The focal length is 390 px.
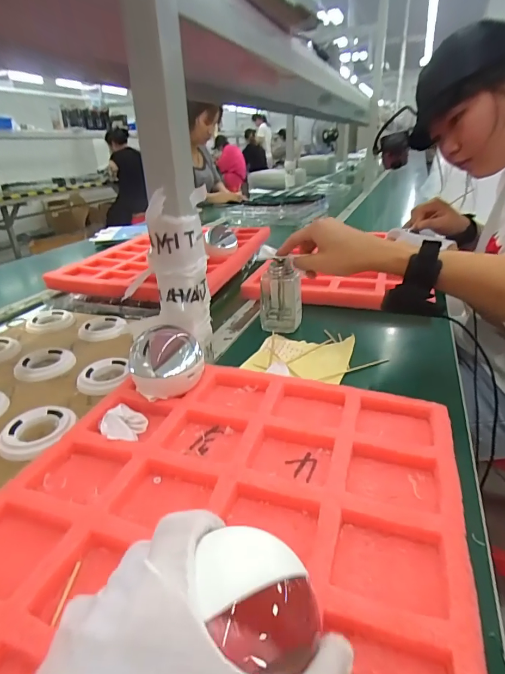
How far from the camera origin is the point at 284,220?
1.43 m

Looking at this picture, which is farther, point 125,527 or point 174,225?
point 174,225

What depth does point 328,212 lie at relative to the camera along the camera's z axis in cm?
176.9

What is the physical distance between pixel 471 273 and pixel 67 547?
45.4 centimetres

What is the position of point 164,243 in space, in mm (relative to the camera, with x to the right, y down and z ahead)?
(-94, -100, 417)

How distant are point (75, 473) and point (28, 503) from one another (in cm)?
4.4

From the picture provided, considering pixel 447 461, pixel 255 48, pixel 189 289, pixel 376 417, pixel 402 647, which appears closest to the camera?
pixel 402 647

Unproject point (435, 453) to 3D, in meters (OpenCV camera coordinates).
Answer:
(0.148, 0.094, 0.316)

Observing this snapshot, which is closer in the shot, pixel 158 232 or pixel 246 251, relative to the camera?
pixel 158 232

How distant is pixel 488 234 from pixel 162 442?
729mm

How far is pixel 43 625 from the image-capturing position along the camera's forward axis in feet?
0.70

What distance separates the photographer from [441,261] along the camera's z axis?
0.44 metres

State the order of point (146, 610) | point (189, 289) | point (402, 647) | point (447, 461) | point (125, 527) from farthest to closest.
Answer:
point (189, 289) → point (447, 461) → point (125, 527) → point (402, 647) → point (146, 610)

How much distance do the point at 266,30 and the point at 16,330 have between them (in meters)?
0.67

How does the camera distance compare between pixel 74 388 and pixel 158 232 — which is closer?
pixel 158 232

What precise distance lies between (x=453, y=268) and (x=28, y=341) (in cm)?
58.1

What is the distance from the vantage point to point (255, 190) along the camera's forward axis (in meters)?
2.44

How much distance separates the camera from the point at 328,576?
0.23 m

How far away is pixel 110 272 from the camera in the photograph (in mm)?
789

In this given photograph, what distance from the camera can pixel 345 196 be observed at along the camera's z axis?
7.497ft

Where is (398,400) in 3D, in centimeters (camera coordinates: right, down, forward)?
(14.3, 6.2, 38.4)

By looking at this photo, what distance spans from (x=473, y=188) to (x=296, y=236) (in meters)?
0.49

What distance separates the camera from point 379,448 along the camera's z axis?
0.33m
